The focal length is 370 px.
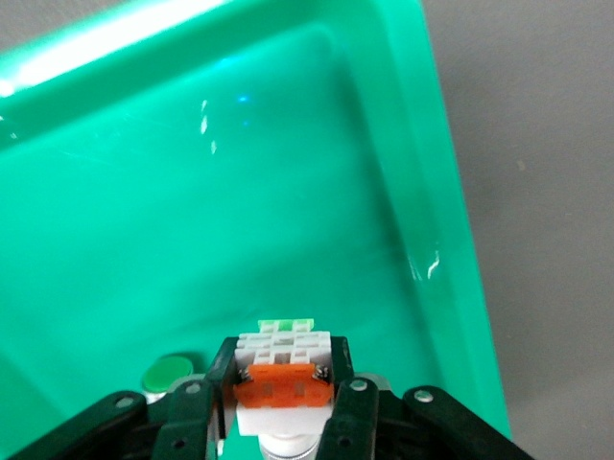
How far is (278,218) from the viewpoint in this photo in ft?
0.599

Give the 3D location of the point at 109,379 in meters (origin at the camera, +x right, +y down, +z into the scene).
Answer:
(-0.113, 0.082, 0.208)

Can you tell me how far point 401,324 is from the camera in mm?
219

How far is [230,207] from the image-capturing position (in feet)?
0.582

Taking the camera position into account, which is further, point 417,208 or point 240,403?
point 417,208

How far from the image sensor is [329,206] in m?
0.184

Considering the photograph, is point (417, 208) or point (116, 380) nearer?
point (417, 208)

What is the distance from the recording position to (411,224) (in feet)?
0.597

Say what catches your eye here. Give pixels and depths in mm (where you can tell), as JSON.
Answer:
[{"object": "white-bodied button", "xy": [284, 379], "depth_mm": 132}, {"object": "small green disc", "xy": [169, 373]}]

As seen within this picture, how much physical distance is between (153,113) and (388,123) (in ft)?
0.326

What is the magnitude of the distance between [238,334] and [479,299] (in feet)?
0.419

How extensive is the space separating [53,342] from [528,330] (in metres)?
0.278

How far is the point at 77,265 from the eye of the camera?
17.8 cm

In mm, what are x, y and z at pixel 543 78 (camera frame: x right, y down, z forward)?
(110, -74, 174)

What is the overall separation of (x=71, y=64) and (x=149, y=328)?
5.10 inches

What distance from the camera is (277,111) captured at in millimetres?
163

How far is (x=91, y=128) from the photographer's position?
15.5 cm

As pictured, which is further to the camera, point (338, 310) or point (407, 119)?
point (338, 310)
